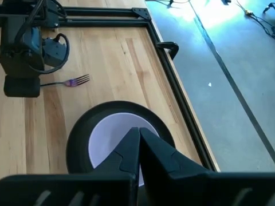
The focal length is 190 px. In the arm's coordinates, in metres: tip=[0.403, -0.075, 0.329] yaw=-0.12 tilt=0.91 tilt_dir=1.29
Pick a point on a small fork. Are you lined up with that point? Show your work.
Small fork: pixel (71, 82)
Spot straight below the gripper: (94, 191)
Gap right in the image ≈ -0.087 m
Gap up in the image ≈ 0.268 m
Image right, in the arm's axes = (cos(yaw), sin(yaw)) = (cos(-0.12), sin(-0.12)) = (0.993, -0.120)
Image up, in the arm's axes = (-sin(yaw), cos(yaw)) = (0.120, 0.993)
Move = gap right × image right + gap up × image up = -0.087 × (0.993, -0.120) + 0.268 × (0.120, 0.993) = (-0.054, 0.277) m
Target = tip + move = (0.403, -0.075) + (-0.054, 0.277) = (0.349, 0.202) m
Length of the move = √((-0.054)² + 0.277²) = 0.282 m
Lined up (within 0.02 m)? 0.282 ≥ 0.02, so no
